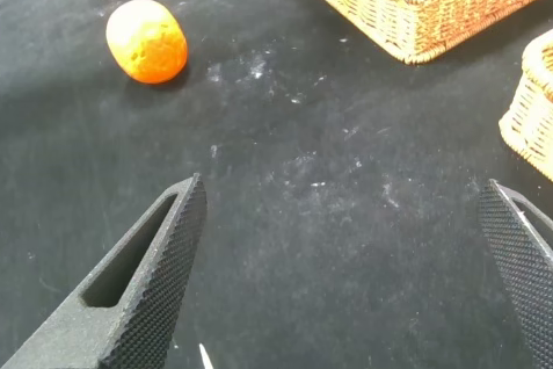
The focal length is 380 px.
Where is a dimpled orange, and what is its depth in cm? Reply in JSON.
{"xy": [145, 36], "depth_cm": 35.0}
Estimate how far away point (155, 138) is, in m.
0.360
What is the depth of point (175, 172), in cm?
33.4
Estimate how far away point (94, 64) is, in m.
0.446
